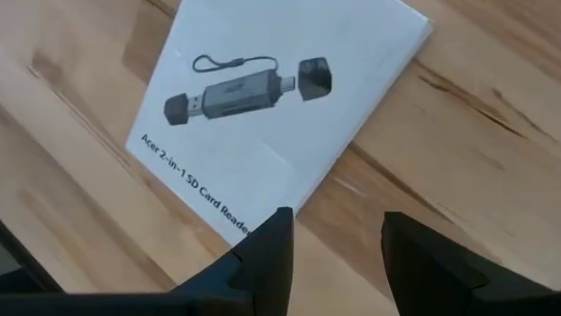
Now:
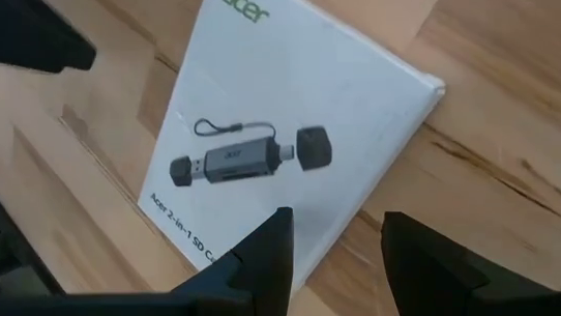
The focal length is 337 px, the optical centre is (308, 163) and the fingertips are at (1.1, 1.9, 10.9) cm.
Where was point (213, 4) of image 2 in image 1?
out of view
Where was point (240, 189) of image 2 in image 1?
[238, 123]
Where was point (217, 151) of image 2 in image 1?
[217, 87]
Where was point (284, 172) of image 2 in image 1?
[284, 103]
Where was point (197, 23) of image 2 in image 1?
out of view
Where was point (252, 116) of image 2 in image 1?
[252, 50]
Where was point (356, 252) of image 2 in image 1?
[345, 183]
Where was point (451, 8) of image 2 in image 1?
out of view
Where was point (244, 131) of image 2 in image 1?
[245, 65]
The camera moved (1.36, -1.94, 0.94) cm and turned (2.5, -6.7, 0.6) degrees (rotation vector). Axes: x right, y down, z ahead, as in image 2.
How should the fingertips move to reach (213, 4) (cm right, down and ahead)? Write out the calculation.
In image 1: out of view, so can't triangulate
Depth ≈ 12.3 cm
Right of the camera = (x - centre x) · depth / focal length = (213 - 308) · 12.3 / 337 = -3.5 cm
Down from the camera = (y - centre y) · depth / focal length = (4 - 163) · 12.3 / 337 = -5.8 cm
From the fingertips = (right, down, depth) - fingertips = (-3.5, -5.8, 12.3) - (1.1, 1.9, 10.9) = (-4.6, -7.7, 1.4) cm
Between the fingers? no
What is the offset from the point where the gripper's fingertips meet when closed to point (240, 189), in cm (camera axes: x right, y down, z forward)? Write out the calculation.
In image 1: (238, 123)
Lens distortion: small
With the camera's turn undone = (238, 123) rotated by (-2.5, 6.7, -0.6) degrees = (278, 139)
Shift in y = 139 - 189 = -50 px
Pixels from centre = 139 - 163 = -24 px
Depth = (focal length · move down - pixels from centre · move ahead) / shift = (337 · (-1.94) - (-24) · 0.94) / (-50) = (-653.78 - (-22.56)) / (-50) = -631.22 / (-50) = 12.6 cm
Right of the camera = (x - centre x) · depth / focal length = (240 - 308) · 12.6 / 337 = -2.5 cm
Down from the camera = (y - centre y) · depth / focal length = (189 - 163) · 12.6 / 337 = 1.0 cm
From the fingertips = (right, down, depth) - fingertips = (-2.5, 1.0, 12.6) - (1.1, 1.9, 10.9) = (-3.6, -0.9, 1.7) cm
Between the fingers? no
